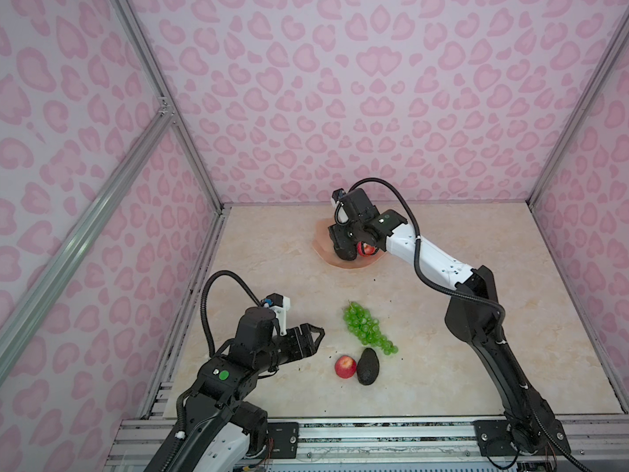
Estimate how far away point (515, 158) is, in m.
1.120
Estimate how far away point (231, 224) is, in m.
1.195
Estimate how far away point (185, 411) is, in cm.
49.8
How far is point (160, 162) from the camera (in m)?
0.938
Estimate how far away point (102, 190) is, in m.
0.721
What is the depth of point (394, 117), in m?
1.012
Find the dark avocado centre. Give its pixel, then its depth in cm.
(367, 370), 80.0 cm
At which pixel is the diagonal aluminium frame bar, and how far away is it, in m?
(162, 117), 0.908 m
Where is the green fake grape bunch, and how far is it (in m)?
(357, 318), 0.907 m
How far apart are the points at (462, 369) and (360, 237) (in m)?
0.437
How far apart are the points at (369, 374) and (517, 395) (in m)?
0.322
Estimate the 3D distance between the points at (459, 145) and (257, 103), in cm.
64.7
